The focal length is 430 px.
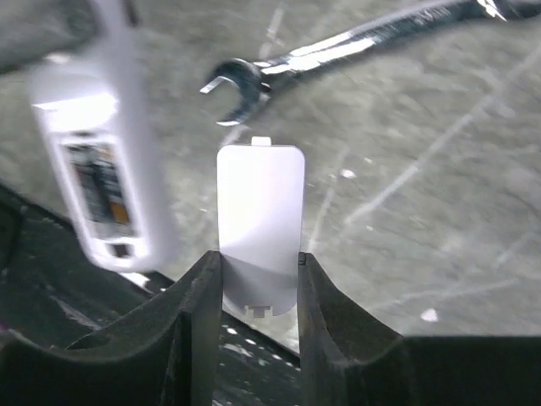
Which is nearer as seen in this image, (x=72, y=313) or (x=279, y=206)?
(x=279, y=206)

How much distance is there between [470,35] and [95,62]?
20.6 centimetres

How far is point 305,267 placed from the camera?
0.401 ft

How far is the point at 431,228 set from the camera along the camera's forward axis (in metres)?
0.268

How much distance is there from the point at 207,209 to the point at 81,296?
0.481ft

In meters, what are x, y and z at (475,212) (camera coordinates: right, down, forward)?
(0.125, 0.006, 0.258)

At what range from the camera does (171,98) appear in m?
0.315

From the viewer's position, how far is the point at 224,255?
0.148 meters

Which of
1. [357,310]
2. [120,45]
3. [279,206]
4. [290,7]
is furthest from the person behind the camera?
[290,7]

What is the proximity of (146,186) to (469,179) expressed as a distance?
18.8 cm

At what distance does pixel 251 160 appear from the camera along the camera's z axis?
13.2 cm

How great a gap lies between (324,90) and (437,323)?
0.551 feet

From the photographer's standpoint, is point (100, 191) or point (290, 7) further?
point (290, 7)

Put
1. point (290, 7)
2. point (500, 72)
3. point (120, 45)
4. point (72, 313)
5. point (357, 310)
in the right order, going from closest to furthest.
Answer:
point (357, 310), point (120, 45), point (500, 72), point (290, 7), point (72, 313)

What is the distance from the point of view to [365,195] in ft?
0.915

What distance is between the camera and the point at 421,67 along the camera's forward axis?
0.257m

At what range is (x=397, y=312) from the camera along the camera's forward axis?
28.3 cm

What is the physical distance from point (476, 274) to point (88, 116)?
0.234m

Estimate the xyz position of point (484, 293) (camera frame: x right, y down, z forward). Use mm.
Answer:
(133, 56, 263)

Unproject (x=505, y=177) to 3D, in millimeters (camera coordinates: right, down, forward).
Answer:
(139, -15, 250)

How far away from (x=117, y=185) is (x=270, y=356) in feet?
0.638

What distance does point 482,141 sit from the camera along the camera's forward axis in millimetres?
252

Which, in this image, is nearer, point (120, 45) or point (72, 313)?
point (120, 45)
